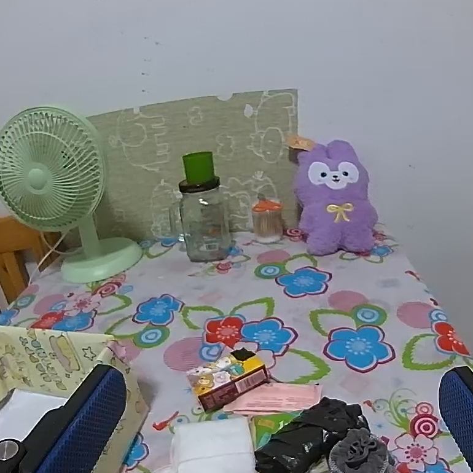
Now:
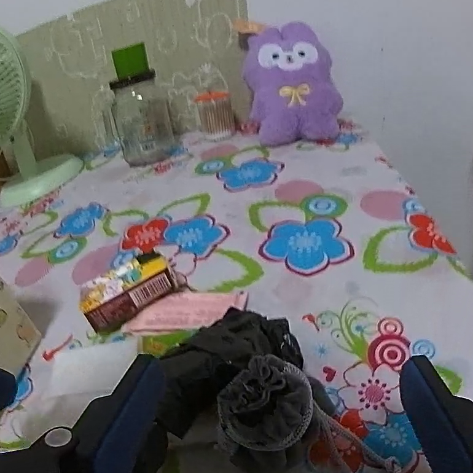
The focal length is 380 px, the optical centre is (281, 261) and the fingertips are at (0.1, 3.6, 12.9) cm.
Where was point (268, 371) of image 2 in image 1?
[364, 437]
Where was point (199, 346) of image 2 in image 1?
[313, 423]
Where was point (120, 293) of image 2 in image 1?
[228, 382]
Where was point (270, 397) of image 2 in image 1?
[368, 452]
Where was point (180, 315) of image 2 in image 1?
[275, 400]
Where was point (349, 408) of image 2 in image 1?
[400, 462]
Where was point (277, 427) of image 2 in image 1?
[372, 468]
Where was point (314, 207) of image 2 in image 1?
[361, 316]
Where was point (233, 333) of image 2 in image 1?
[331, 415]
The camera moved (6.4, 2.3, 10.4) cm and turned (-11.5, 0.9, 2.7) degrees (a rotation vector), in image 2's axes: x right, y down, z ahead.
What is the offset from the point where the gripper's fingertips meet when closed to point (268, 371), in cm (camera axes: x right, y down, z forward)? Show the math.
Same point in image 1: (364, 437)
Lens distortion: too large to triangulate
Depth by eye: about 15.6 cm
Right of the camera: about -0.5 cm
Down from the camera: about 4.7 cm
Offset = (right, down, depth) - fingertips = (-0.5, 4.7, 15.6) - (0.1, 3.6, 12.9) = (-0.6, 1.1, 2.7) cm
Would the fingertips close on that exact spot? no
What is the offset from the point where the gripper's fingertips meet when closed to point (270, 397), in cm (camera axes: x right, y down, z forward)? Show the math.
Same point in image 1: (368, 452)
Lens distortion: too large to triangulate
Depth by eye: about 14.6 cm
Right of the camera: about -0.4 cm
Down from the camera: about 5.5 cm
Offset = (right, down, depth) - fingertips = (-0.4, 5.5, 14.6) - (0.1, 3.6, 12.9) = (-0.5, 1.9, 1.7) cm
Would the fingertips close on that exact spot? no
